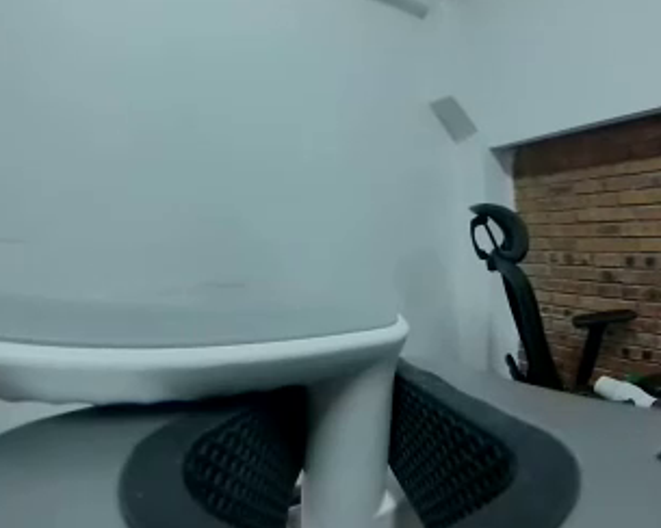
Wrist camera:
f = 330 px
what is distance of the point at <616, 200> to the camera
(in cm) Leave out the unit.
97.1
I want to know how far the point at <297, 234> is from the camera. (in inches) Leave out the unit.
42.7
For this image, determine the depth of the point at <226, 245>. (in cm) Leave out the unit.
97.8
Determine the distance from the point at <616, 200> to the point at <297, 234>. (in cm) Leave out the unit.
118.8
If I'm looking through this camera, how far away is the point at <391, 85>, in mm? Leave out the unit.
1215
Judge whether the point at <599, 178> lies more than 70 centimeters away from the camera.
Yes
